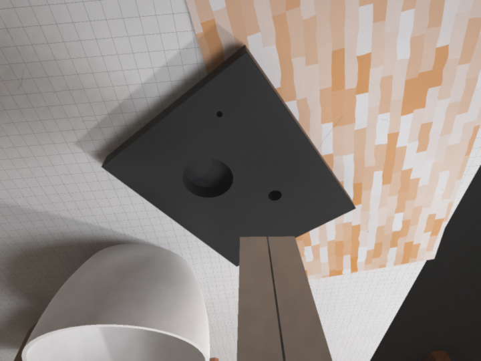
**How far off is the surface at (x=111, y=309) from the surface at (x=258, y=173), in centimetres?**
16.3

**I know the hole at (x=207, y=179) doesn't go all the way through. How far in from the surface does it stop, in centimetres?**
1.4

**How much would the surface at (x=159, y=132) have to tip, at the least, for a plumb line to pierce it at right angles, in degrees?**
0

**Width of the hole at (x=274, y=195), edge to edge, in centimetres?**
1.2

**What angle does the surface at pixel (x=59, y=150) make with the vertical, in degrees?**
90

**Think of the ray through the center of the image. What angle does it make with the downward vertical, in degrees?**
39

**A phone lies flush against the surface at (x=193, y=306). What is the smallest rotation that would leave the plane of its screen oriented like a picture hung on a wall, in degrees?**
7

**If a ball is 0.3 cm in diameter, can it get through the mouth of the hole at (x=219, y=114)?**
yep

